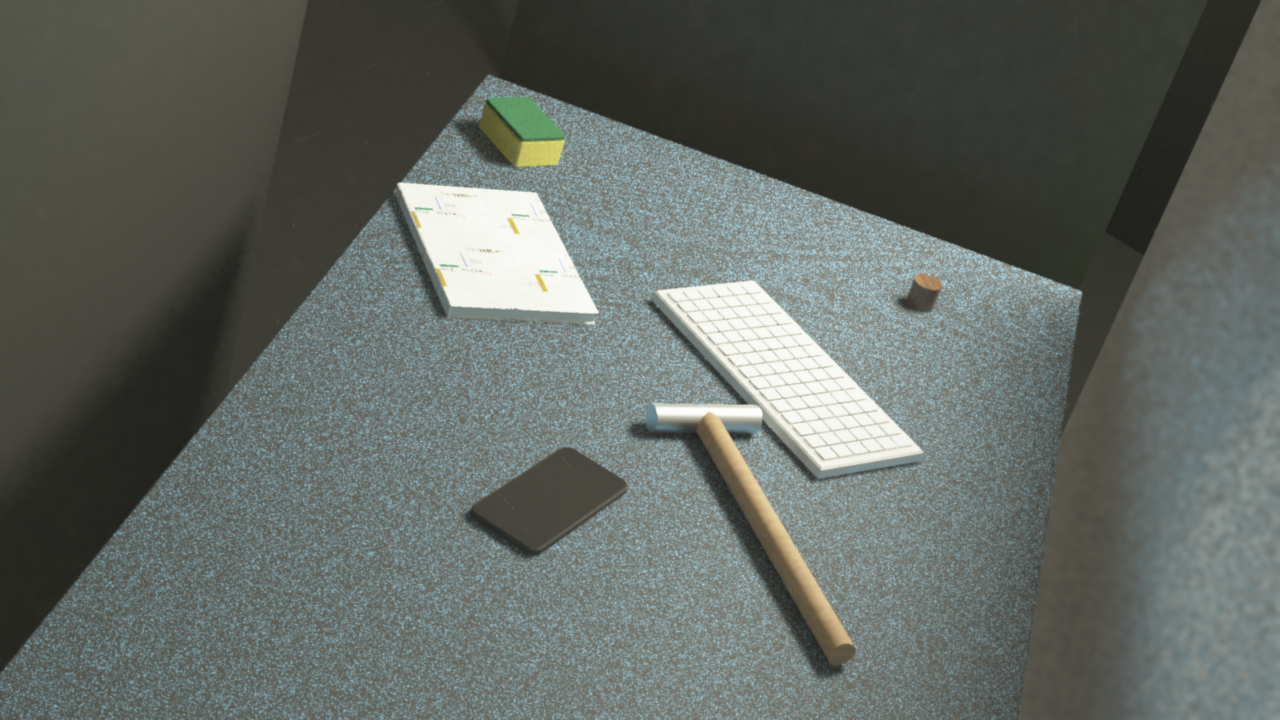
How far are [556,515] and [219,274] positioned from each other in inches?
36.28

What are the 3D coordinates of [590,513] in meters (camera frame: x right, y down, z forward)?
(-0.043, 0.134, 1.935)

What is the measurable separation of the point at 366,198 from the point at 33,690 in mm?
2598

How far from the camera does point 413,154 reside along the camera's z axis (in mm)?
4320

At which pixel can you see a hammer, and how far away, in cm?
(756, 509), 198.2 cm

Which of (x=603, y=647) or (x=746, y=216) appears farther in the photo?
(x=746, y=216)

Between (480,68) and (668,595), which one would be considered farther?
(480,68)

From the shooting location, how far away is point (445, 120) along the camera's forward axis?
4.473 m

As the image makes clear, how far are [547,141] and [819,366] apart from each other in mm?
428

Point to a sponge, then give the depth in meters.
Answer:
(522, 131), 2.428 meters

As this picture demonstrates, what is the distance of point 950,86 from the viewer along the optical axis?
8.575 ft

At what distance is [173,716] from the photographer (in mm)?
1607

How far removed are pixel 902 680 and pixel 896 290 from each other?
669 millimetres

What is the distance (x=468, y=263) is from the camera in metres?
2.216

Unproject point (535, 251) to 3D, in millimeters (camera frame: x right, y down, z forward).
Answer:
(-107, -111, 2271)

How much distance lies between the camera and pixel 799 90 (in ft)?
8.732

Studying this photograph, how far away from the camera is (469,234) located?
2263mm

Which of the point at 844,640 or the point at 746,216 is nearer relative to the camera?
the point at 844,640

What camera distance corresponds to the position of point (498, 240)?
7.445ft
